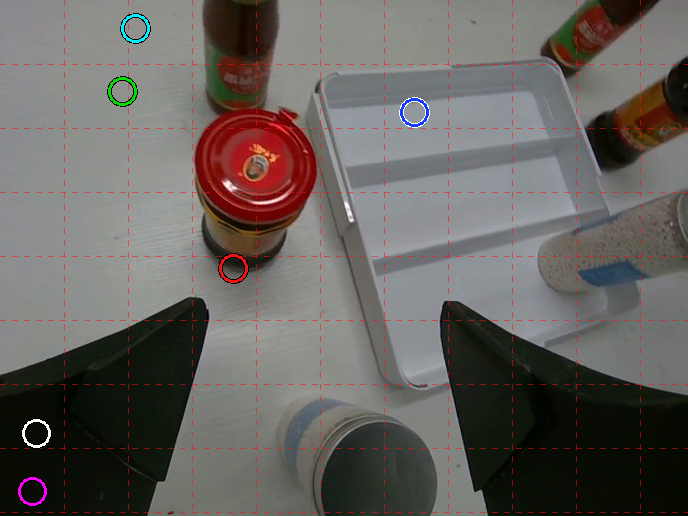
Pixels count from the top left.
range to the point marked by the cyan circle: 36.9 centimetres.
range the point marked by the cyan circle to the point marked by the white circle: 40.2 centimetres.
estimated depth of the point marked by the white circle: 6.9 centimetres.
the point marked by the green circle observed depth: 35.3 centimetres.
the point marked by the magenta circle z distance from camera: 7.1 centimetres.
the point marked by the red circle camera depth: 34.3 centimetres.
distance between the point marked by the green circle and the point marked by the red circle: 17.8 centimetres.
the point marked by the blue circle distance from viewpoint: 41.7 centimetres.
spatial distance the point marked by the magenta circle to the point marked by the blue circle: 41.4 centimetres.
